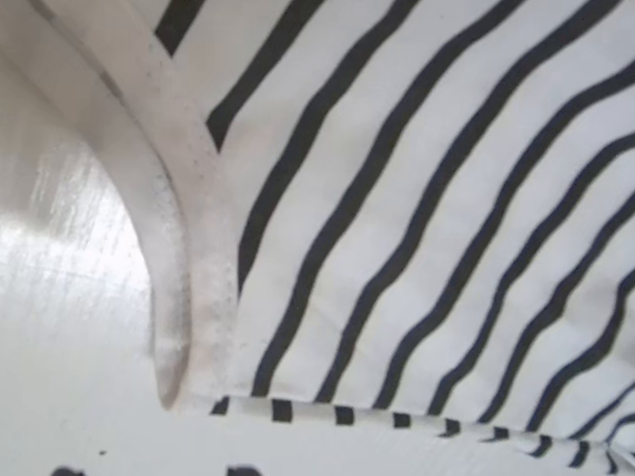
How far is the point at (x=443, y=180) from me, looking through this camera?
14.7 cm.
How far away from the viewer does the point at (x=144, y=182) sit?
11.7 cm.
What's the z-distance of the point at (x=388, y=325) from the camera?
16.5 cm.
